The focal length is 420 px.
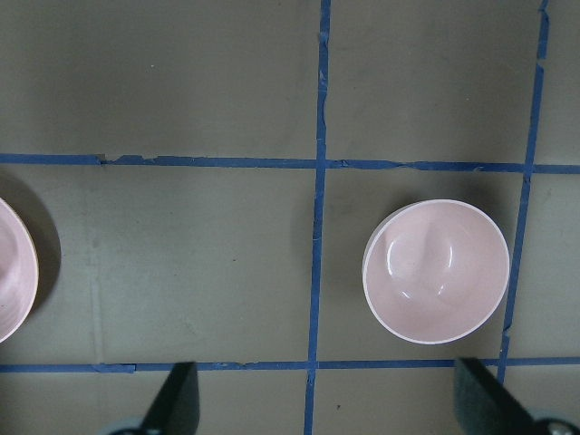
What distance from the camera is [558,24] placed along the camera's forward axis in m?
0.45

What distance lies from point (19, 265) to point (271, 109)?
31.8 centimetres

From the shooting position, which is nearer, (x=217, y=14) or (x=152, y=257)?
(x=217, y=14)

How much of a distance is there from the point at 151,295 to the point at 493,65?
452 mm

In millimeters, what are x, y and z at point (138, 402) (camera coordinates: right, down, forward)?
(-186, 223, 495)

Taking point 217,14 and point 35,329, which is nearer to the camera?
point 217,14

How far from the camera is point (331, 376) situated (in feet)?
1.66

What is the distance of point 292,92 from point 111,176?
0.693ft

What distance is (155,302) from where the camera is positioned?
473 mm

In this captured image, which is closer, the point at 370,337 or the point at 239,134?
the point at 239,134

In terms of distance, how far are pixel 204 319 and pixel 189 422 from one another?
0.36m

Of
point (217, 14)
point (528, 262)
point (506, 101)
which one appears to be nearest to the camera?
point (217, 14)

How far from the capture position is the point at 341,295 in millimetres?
489

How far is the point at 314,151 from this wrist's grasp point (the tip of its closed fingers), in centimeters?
32.2

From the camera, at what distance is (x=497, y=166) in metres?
0.47

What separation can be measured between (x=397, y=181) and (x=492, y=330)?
0.22m

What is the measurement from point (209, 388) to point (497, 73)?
483 millimetres

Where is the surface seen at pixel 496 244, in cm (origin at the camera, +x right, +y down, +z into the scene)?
(20.4, 3.0, 42.6)

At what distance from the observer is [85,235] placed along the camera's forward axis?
17.85 inches

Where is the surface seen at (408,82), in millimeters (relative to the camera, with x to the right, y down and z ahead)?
(121, -141, 447)

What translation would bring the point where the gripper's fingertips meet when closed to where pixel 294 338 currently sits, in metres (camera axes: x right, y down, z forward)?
(-0.012, 0.086, 0.334)

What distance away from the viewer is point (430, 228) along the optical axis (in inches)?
18.75

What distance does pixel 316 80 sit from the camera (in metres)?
0.44

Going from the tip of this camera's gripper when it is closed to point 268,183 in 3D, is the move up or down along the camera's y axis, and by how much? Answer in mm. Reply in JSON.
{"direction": "up", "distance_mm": 94}

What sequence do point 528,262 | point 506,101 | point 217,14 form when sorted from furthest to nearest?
point 528,262
point 506,101
point 217,14

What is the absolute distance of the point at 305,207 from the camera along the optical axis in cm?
46.5

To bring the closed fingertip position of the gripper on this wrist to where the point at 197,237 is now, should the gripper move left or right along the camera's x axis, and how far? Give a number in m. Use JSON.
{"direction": "left", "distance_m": 0.119}
